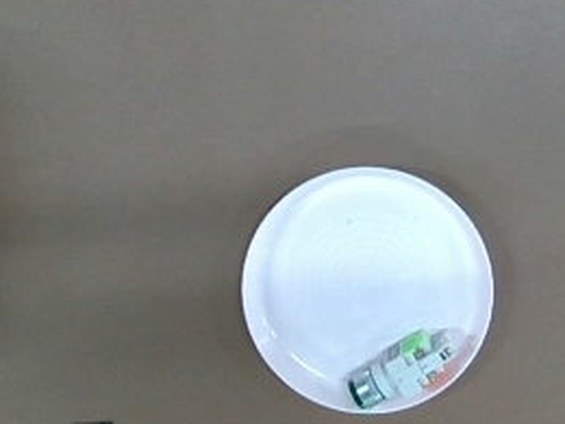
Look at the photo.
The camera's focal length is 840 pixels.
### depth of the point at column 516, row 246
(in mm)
615mm

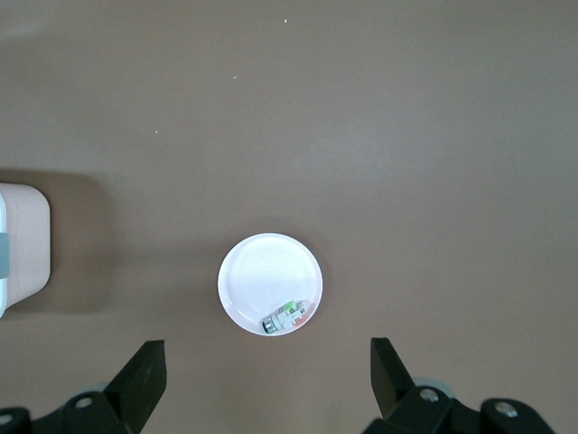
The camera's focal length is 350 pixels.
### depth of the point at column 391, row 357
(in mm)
128mm

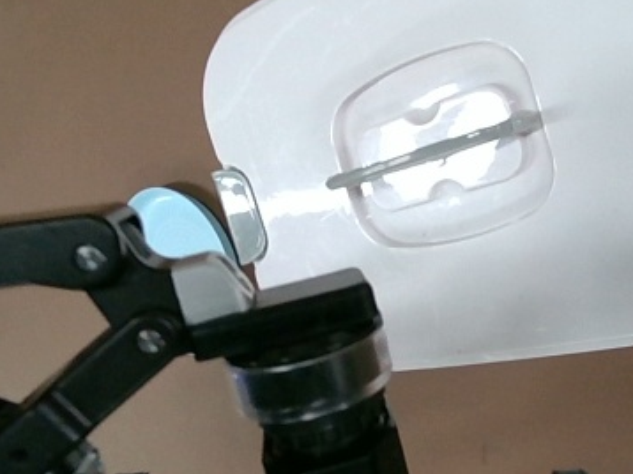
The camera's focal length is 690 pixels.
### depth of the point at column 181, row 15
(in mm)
673mm

